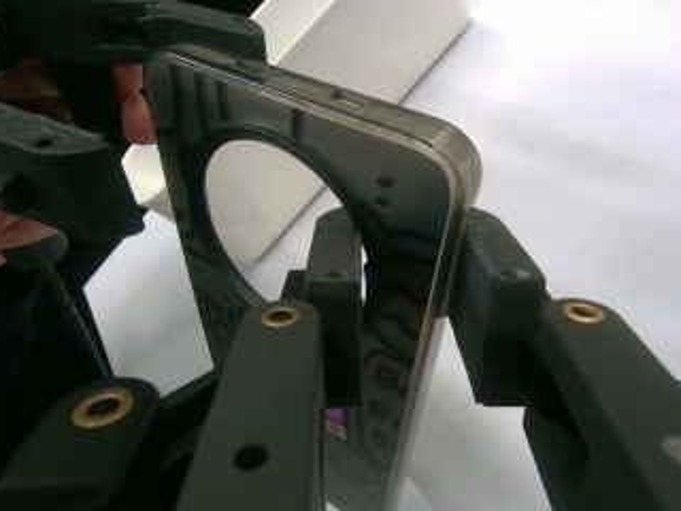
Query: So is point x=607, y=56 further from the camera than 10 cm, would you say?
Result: yes
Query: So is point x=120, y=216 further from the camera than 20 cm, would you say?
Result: no
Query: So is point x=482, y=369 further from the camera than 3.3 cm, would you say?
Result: yes
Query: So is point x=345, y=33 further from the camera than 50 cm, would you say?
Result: no
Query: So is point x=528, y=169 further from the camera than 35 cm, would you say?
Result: no
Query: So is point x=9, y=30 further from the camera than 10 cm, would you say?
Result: yes
